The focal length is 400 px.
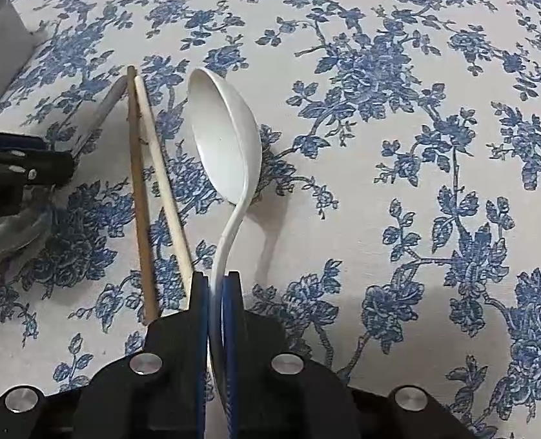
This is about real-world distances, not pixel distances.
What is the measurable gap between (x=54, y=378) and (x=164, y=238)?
86mm

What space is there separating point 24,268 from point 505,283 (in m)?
0.236

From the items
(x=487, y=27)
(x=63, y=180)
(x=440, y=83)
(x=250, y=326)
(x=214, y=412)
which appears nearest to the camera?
(x=250, y=326)

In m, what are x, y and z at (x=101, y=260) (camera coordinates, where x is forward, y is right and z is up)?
(0.179, -0.080, -0.021)

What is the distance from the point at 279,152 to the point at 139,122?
0.281ft

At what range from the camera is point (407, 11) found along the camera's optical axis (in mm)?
253

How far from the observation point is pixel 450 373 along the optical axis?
14.4cm

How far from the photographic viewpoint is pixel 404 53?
0.760 feet

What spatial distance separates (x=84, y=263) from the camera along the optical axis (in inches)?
7.03

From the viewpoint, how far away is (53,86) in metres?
0.246

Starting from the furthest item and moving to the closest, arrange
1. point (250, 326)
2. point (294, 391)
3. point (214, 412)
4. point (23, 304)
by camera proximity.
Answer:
point (23, 304), point (214, 412), point (250, 326), point (294, 391)

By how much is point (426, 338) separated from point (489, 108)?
0.464ft

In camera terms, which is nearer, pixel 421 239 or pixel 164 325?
pixel 164 325

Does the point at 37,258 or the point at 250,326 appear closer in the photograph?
the point at 250,326

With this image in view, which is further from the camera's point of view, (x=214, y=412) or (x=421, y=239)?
(x=421, y=239)

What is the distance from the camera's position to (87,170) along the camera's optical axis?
20.5 centimetres

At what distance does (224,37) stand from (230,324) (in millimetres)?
215

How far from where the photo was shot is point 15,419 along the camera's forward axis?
58mm

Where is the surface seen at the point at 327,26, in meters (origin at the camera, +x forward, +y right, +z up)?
(0.249, 0.043, 0.131)

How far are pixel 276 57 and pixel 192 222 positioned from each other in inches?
4.86

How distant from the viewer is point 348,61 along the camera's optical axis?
0.755 feet

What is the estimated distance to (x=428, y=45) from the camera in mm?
235

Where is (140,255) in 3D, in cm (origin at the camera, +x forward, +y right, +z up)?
(17.7, -6.0, -1.7)
